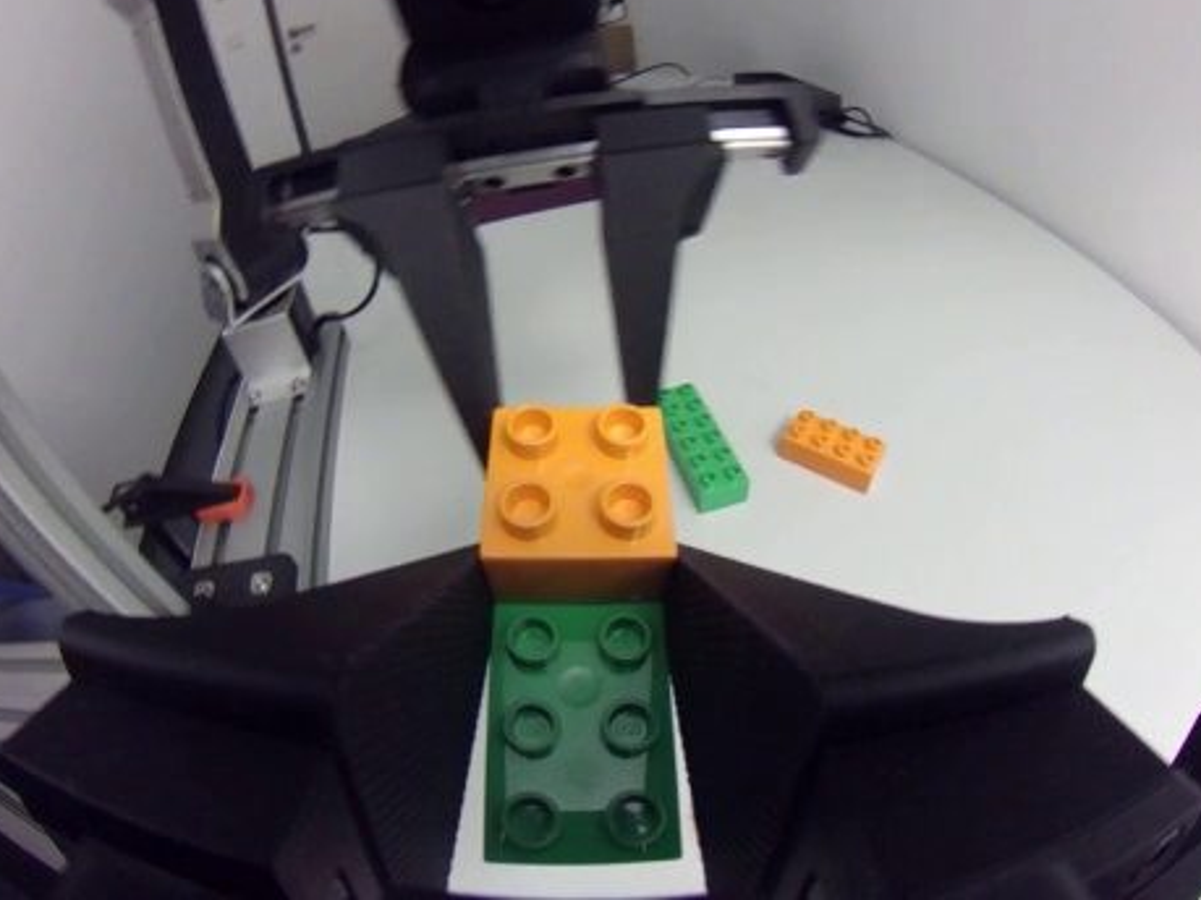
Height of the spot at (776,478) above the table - 0.000 m
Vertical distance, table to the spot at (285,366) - 0.051 m
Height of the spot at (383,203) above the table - 0.239 m
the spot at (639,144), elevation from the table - 0.243 m
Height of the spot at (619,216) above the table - 0.230 m
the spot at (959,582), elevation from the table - 0.000 m
